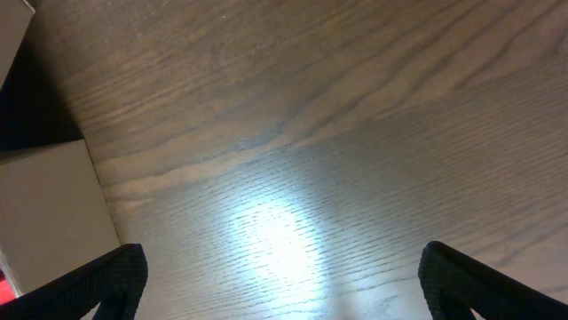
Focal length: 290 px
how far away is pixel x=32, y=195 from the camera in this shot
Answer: About 0.202 m from the camera.
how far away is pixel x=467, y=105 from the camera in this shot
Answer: About 0.236 m from the camera.
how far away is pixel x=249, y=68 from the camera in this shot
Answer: About 0.237 m from the camera.
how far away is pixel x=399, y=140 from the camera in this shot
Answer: About 0.247 m from the camera.
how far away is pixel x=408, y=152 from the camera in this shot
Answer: About 0.250 m from the camera.
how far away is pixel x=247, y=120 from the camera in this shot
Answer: About 0.249 m from the camera.
